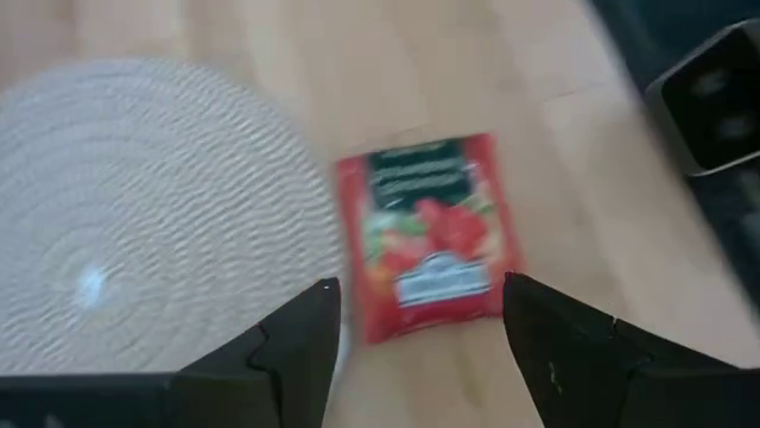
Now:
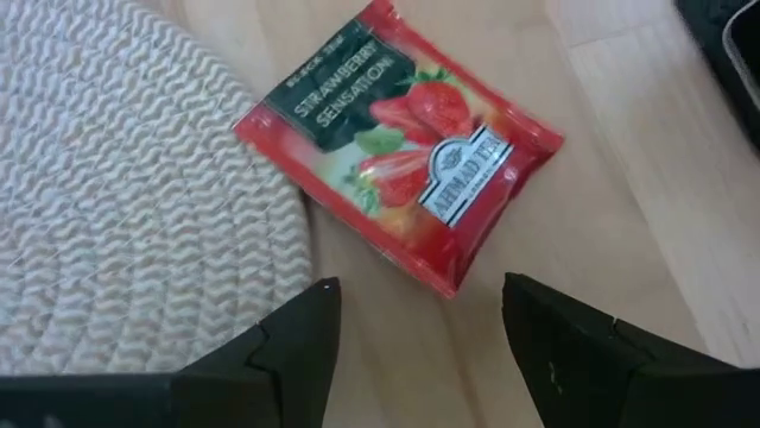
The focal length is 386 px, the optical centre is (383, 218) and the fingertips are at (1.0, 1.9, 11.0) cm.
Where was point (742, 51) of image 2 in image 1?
[669, 108]
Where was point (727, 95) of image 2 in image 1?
[661, 140]
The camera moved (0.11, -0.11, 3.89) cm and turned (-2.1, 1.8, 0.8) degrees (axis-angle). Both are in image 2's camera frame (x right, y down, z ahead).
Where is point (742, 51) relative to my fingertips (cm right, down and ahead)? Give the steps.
In image 1: (669, 108)
Lens distortion: small
With the camera's turn undone = (669, 108) rotated by (2.1, -1.8, -0.8) degrees = (652, 91)
Disparity in x = 652 - 742 = -90 px
Pixels from centre = 652 - 383 = 269 px
Depth = (focal length * move right - pixels from centre * move ahead) / disparity = (386 * 0.11 - 269 * 3.89) / (-90) = (42.46 - 1046.41) / (-90) = -1003.95 / (-90) = 11.2 cm
Right of the camera = (x - centre x) * depth / focal length = (742 - 383) * 11.2 / 386 = 10.4 cm
Down from the camera = (y - centre y) * depth / focal length = (51 - 218) * 11.2 / 386 = -4.8 cm
From the fingertips = (right, down, depth) - fingertips = (10.4, -4.8, 11.2) - (1.0, 1.9, 11.0) = (9.4, -6.7, 0.2) cm
Would closing now pinch that exact spot? no
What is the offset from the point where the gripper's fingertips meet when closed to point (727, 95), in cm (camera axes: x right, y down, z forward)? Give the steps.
In image 1: (661, 140)
Lens distortion: small
With the camera's turn undone = (661, 140) rotated by (2.1, -1.8, -0.8) degrees = (644, 123)
Disparity in x = 644 - 727 = -83 px
Pixels from centre = 644 - 383 = 261 px
Depth = (focal length * move right - pixels from centre * move ahead) / disparity = (386 * 0.11 - 261 * 3.89) / (-83) = (42.46 - 1015.29) / (-83) = -972.83 / (-83) = 11.7 cm
Right of the camera ≈ 10.6 cm
Down from the camera ≈ -3.8 cm
From the fingertips = (right, down, depth) - fingertips = (10.6, -3.8, 11.7) - (1.0, 1.9, 11.0) = (9.6, -5.7, 0.7) cm
Would closing now pinch that exact spot? no
